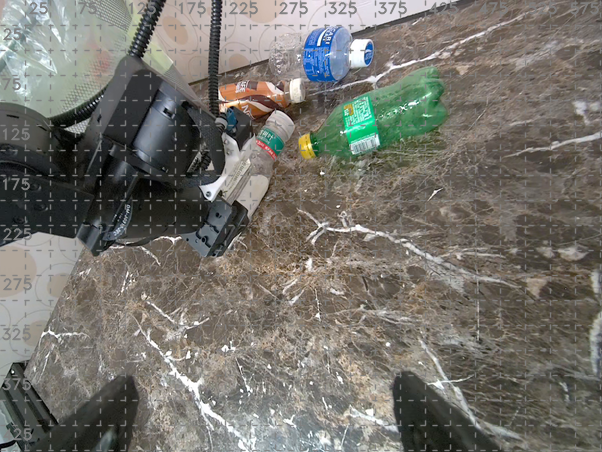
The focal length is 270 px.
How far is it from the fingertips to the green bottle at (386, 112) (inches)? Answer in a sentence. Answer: The straight-line distance between the gripper tips and the green bottle at (386, 112) is 11.4 in.
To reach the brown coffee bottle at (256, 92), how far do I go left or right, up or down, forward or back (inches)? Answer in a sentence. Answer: My fingers reach the brown coffee bottle at (256, 92) once I move 0.3 in to the left, 3.4 in up and 16.7 in forward.
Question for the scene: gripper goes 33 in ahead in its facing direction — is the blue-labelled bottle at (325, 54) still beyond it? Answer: Nope
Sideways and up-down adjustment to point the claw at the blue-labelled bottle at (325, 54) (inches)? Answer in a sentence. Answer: Relative to where the gripper currently aims, the blue-labelled bottle at (325, 54) lies 3.5 in to the right and 5.1 in up.
